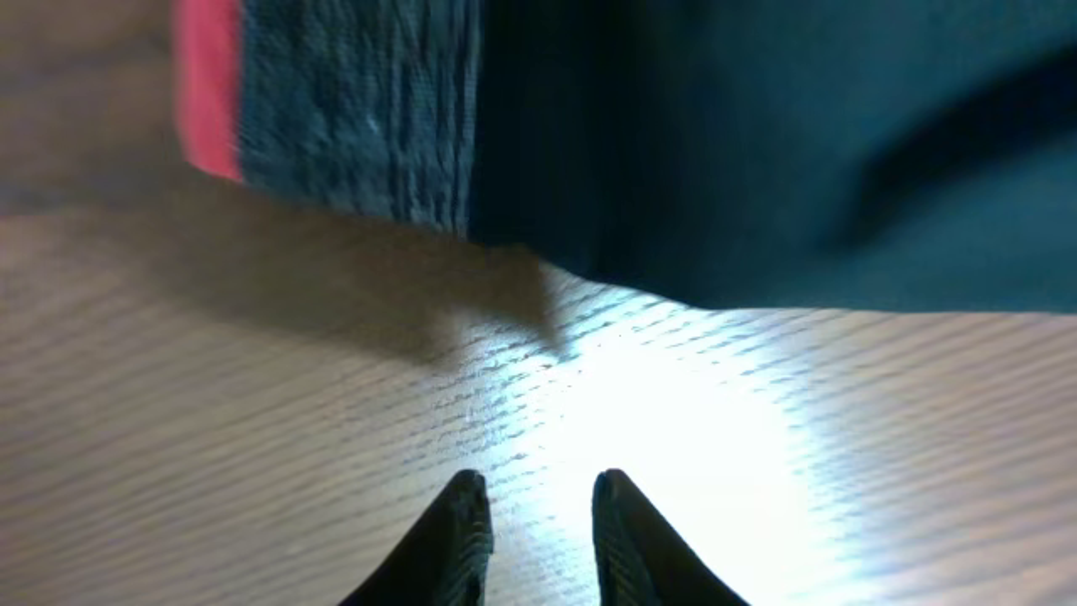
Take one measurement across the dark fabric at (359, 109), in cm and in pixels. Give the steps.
Actual size ≈ 3.7 cm
Endpoints: (239, 101), (474, 118)
Apparent size = √((474 − 239)² + (118 − 101)²) = 236 px
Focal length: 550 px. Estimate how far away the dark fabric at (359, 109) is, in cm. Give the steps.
Distance from the camera = focal length × actual size / apparent size = 550 × 3.7 / 236 = 8.6 cm
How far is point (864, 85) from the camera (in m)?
0.10
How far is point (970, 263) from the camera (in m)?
0.11
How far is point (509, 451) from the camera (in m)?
0.12
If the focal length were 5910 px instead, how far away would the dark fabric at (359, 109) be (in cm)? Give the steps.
Distance from the camera = focal length × actual size / apparent size = 5910 × 3.7 / 236 = 92.7 cm
